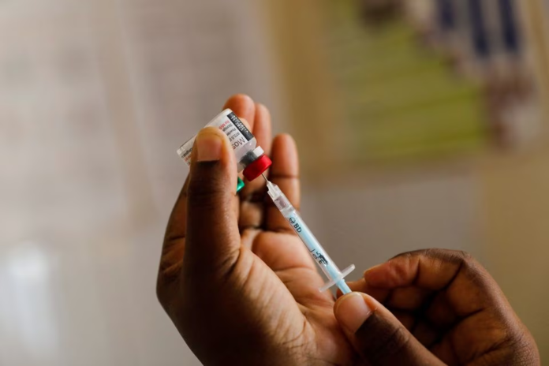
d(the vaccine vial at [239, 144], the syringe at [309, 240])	0.060 metres
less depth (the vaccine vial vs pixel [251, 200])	The vaccine vial
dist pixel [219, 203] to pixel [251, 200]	0.100 metres
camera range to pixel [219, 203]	0.321 metres
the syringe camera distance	0.375 metres
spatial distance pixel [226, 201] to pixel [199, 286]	0.038 metres
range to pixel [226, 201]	0.323 metres
